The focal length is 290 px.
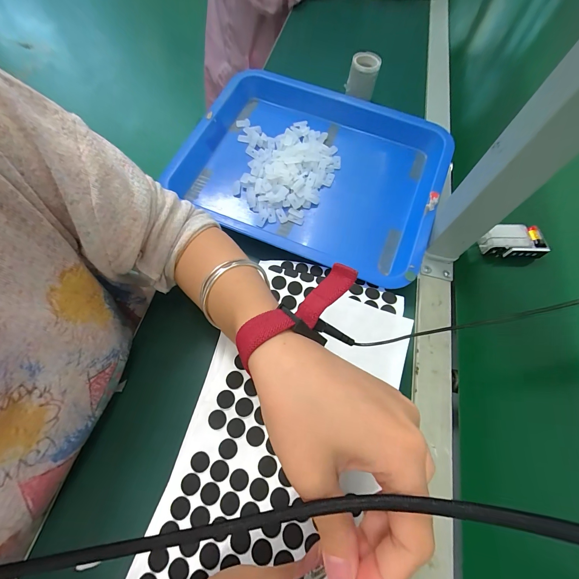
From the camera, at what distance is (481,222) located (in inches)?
11.32

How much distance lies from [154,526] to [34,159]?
26.2 centimetres

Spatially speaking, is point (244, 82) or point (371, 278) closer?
point (371, 278)

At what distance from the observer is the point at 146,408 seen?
0.274 meters

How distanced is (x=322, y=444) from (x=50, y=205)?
0.706 feet

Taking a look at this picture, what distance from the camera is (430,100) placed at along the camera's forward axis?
3.435 ft

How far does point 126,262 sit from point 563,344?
0.776 m

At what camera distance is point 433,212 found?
344 millimetres

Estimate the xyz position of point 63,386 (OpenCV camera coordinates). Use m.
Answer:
(-0.166, 0.071, 0.209)

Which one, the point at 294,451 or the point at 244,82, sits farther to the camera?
the point at 244,82

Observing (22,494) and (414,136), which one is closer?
(22,494)

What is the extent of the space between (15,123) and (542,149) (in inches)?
13.48

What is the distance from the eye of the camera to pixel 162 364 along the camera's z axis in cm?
28.9

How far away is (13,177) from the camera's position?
0.526 feet

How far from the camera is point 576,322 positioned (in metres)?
0.545

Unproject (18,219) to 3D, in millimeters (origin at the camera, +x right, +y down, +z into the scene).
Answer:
(-161, -42, 169)

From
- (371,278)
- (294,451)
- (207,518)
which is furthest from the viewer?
(371,278)

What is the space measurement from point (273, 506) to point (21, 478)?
175 millimetres

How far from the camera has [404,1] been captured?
0.688 m

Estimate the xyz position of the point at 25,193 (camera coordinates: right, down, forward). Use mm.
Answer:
(-154, -56, 167)

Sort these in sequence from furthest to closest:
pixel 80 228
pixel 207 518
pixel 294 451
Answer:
1. pixel 207 518
2. pixel 80 228
3. pixel 294 451

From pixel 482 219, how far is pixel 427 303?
4.12 inches

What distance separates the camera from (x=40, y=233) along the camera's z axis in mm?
182
